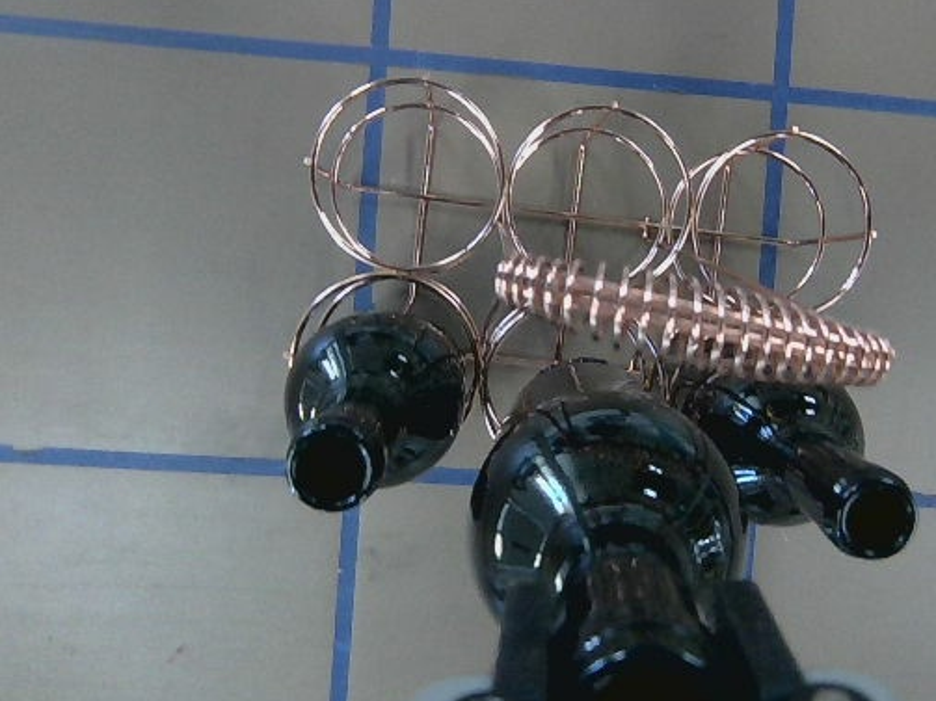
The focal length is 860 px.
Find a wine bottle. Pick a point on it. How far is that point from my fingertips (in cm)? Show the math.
Where the fingertips would meet: at (633, 635), depth ≈ 16.0 cm
Wine bottle: at (374, 383), depth ≈ 30.4 cm
Ahead = object depth - fingertip depth = 30.4 - 16.0 = 14.4 cm
Right of the fingertips ≈ -8.2 cm
Down from the fingertips ≈ -3.5 cm
Straight-line distance = sqrt(ahead^2 + right^2 + down^2) = sqrt(14.4^2 + (-8.2)^2 + (-3.5)^2) = 16.9 cm
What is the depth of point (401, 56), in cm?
49.5
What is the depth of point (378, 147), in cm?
49.5
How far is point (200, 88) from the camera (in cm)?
48.6
